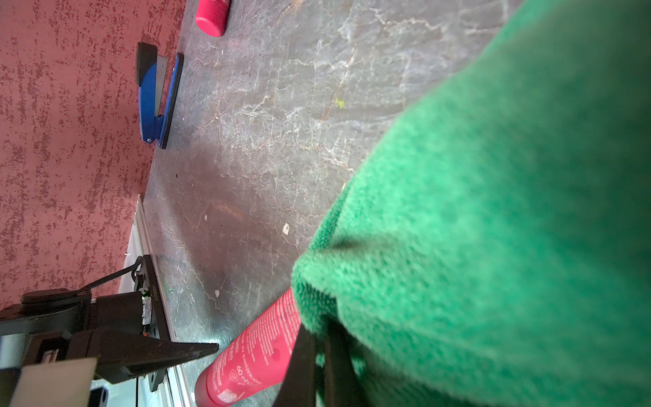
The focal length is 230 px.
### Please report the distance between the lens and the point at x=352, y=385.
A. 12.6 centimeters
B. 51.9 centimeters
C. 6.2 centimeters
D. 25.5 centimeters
C

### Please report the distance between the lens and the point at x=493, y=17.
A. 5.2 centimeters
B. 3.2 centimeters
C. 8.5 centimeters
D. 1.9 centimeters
C

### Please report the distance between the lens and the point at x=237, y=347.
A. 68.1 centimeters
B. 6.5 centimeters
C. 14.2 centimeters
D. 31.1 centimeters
C

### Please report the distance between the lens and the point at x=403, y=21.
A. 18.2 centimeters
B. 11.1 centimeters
B

